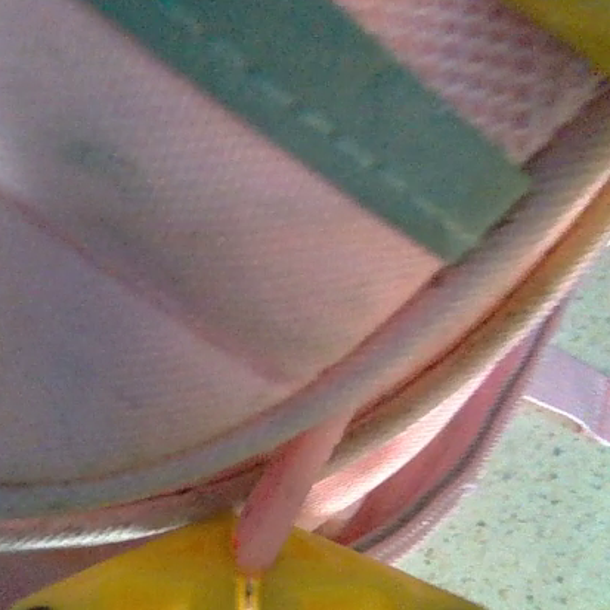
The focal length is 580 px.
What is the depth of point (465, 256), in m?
0.070
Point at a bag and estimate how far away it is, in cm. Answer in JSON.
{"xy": [101, 238], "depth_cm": 6.4}
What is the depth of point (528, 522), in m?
0.230
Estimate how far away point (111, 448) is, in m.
0.073
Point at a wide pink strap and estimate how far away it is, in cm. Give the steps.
Pixel: (567, 386)
Opposite edges: (568, 418), (595, 369)
Apparent span = √((595 - 568)² + (418 - 369)²) = 56 px
Physical span ≈ 2.4 cm
Distance from the camera = focal length × physical span / apparent span = 580 × 2.4 / 56 = 24.9 cm
